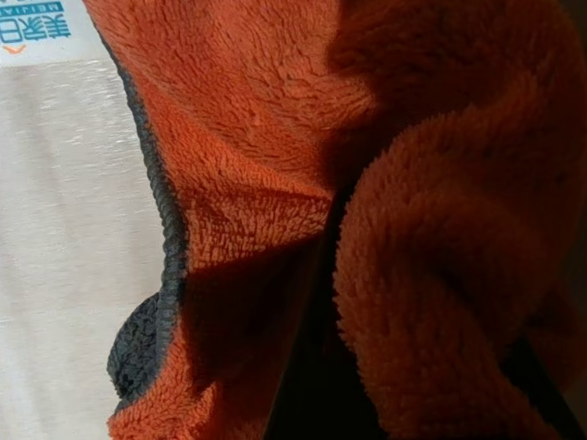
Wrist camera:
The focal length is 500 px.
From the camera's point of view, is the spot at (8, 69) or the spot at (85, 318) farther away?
the spot at (85, 318)

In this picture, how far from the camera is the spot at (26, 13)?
about 12.9 cm

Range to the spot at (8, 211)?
about 14.8 cm

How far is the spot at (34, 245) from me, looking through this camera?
about 15.1 cm

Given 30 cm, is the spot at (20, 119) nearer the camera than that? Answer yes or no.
yes

